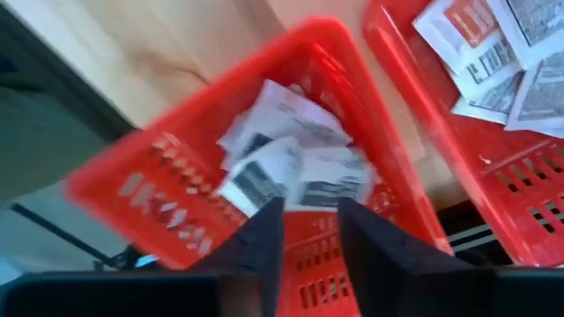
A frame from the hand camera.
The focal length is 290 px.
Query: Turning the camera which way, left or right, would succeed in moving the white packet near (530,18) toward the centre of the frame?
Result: right
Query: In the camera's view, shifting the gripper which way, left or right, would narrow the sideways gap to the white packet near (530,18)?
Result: right
